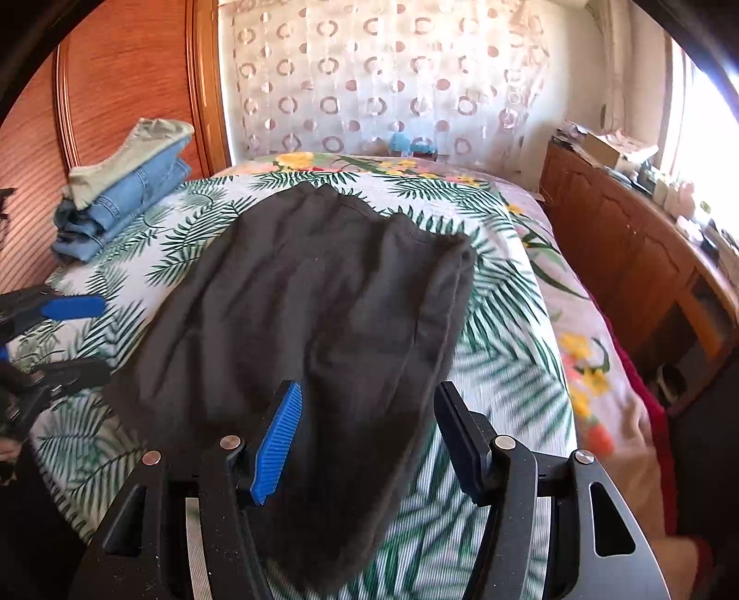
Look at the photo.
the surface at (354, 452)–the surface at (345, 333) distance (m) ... 0.070
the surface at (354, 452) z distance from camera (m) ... 0.126
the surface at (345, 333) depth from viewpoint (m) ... 0.171
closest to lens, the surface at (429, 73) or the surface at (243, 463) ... surface at (243, 463)
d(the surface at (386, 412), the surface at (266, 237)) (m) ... 0.174
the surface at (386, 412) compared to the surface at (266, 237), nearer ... surface at (386, 412)
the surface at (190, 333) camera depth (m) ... 0.162
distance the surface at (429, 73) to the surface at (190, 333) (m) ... 2.048
